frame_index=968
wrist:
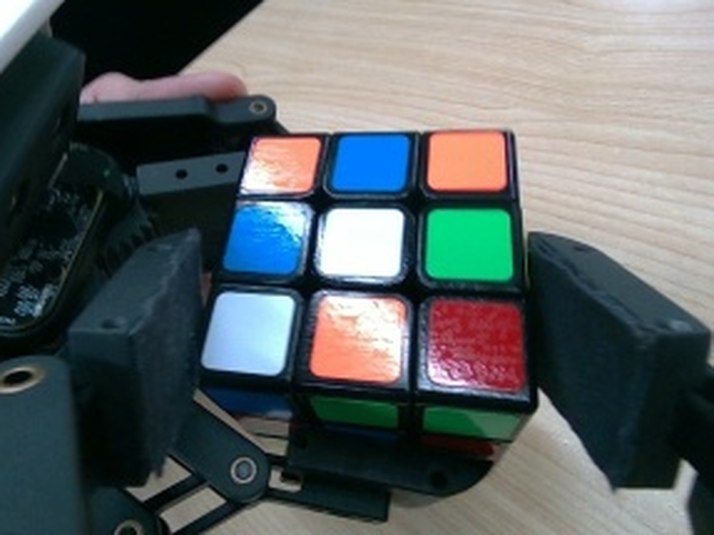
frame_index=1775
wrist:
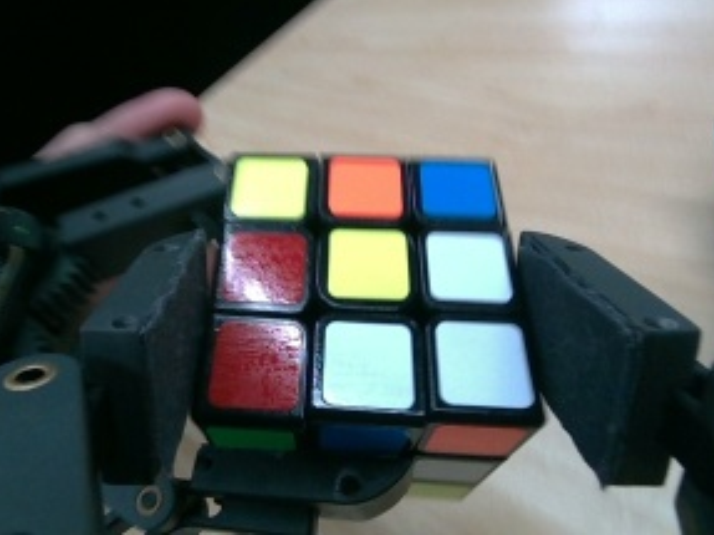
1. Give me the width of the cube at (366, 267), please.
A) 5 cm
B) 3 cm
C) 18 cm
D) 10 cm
A) 5 cm
